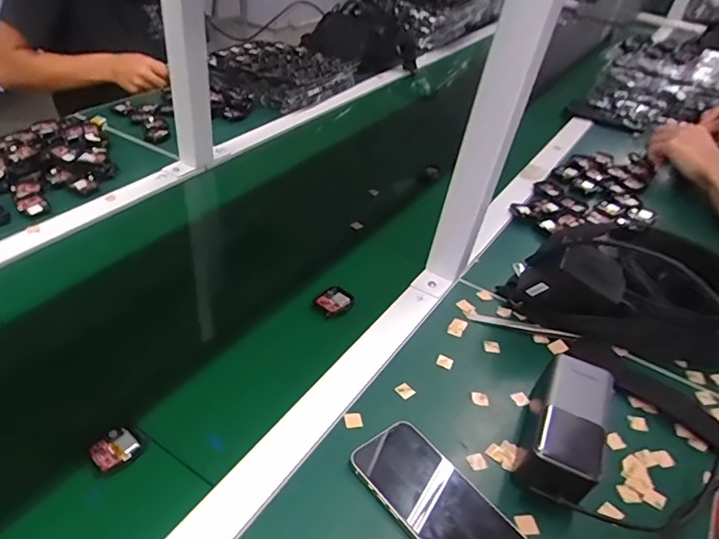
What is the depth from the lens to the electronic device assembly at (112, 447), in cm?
41.2
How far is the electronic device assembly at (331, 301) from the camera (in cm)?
56.6
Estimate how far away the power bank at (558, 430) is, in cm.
42.8
